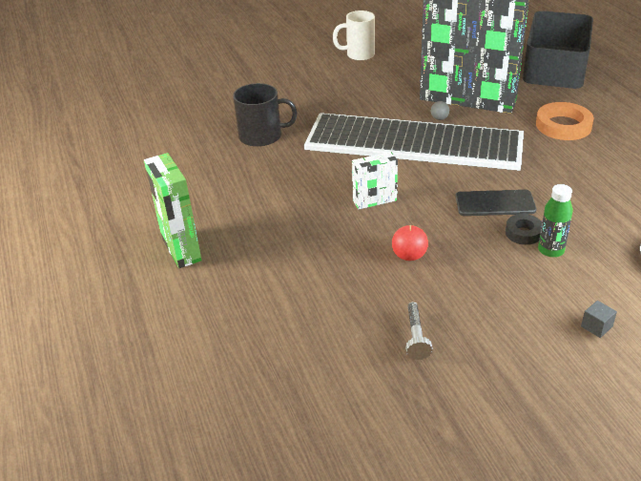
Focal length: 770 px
**Question:** Which is at a greater distance from the camera, the mug at pixel (358, 35) or the keyboard at pixel (417, 140)?
**Answer:** the mug

**Question:** Which is at a greater distance from the camera, the spot at (440, 364) or the box at pixel (375, 179)?
**Answer:** the box at pixel (375, 179)

**Question:** Which is at a greater distance from the camera, the spot at (561, 136) or the spot at (532, 31)?
**Answer:** the spot at (532, 31)

**Question:** Which is at a greater distance from the camera, the spot at (443, 64) or the spot at (170, 237)?
**Answer:** the spot at (443, 64)

**Question:** Could you estimate how far the spot at (444, 151) is from the camera?
**Answer:** 152 centimetres

